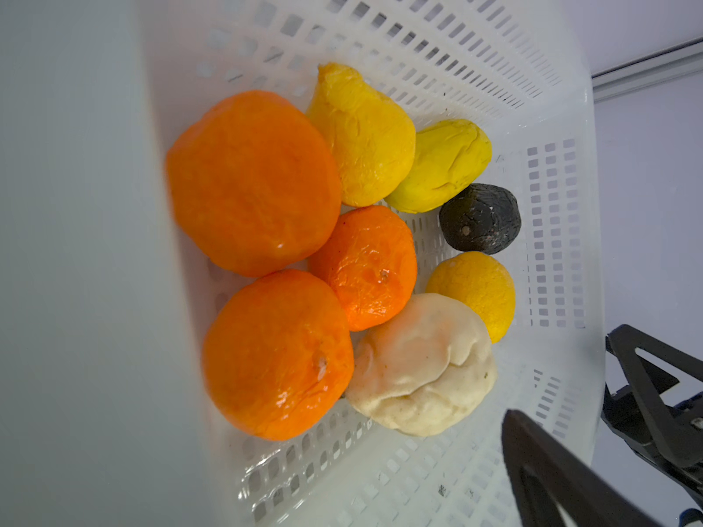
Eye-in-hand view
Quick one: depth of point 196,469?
~9.0 centimeters
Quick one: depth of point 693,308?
~42.7 centimeters
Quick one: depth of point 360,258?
~13.2 centimeters
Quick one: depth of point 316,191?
~10.4 centimeters
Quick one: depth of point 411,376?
~14.2 centimeters
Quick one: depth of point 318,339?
~10.5 centimeters
